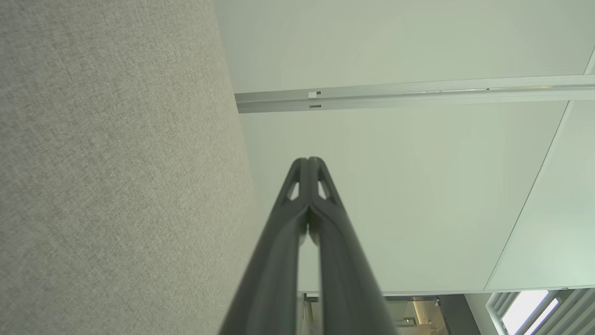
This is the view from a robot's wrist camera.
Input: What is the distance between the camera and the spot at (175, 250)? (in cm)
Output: 25.0
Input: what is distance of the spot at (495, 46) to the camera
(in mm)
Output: 611
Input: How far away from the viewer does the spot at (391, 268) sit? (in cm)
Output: 110.2
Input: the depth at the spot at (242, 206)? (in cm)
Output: 44.2
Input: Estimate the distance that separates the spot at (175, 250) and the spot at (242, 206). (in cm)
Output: 19.4
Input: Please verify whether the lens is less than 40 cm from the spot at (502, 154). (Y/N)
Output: N
